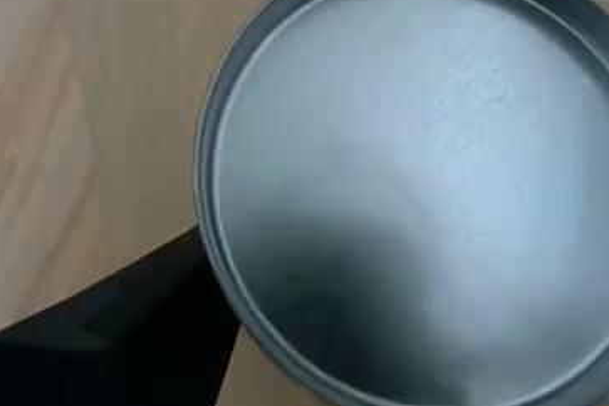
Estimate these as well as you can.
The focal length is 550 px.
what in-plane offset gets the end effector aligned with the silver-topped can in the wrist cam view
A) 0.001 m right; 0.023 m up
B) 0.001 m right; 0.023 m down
A
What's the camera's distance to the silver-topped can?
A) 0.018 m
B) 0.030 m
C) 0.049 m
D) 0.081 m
D
